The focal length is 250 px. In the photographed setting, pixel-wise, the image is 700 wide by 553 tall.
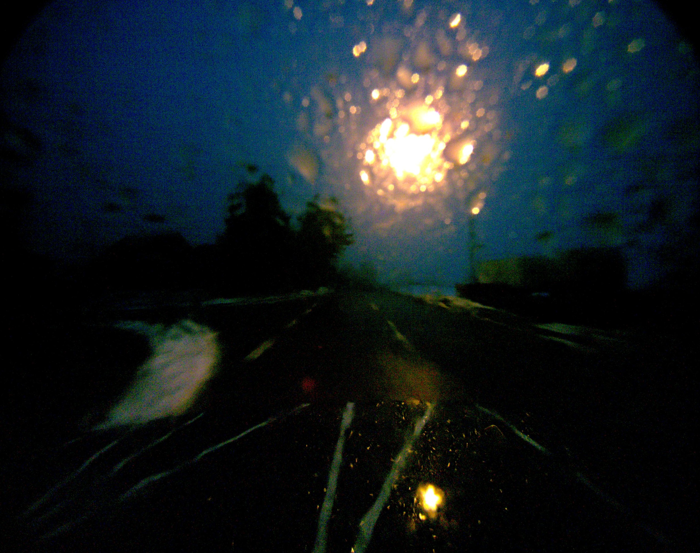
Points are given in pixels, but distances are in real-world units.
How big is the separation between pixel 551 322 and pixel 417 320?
25.0 ft

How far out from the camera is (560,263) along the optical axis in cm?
1368

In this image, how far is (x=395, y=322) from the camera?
854 cm

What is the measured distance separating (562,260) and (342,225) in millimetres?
35704

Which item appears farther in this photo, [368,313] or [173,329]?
[368,313]

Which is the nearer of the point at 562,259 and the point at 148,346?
the point at 148,346

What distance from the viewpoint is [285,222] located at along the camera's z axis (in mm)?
27620

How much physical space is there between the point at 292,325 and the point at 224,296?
50.4ft

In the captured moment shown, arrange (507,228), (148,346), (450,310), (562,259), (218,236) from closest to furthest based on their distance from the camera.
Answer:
(507,228) < (148,346) < (450,310) < (562,259) < (218,236)

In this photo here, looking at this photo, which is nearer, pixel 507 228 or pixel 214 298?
pixel 507 228

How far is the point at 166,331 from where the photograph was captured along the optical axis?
24.7 ft

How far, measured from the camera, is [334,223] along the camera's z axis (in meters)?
42.0

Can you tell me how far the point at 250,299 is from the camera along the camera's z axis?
21224 mm

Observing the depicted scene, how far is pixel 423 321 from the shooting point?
27.8 ft

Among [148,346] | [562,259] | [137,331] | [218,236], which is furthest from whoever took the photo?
[218,236]

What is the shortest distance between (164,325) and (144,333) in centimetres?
229

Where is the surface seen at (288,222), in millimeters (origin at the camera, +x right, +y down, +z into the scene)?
(-6987, -6233, 27277)

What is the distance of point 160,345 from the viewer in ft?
21.6

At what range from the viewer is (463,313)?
394 inches

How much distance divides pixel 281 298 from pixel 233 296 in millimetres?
4072

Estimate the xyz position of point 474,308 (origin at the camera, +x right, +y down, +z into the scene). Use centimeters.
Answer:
(570, 134, 1139)

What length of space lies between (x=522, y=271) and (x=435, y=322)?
9.14 metres

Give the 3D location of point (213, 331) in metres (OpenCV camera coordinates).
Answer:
(-4.60, 1.75, 8.23)
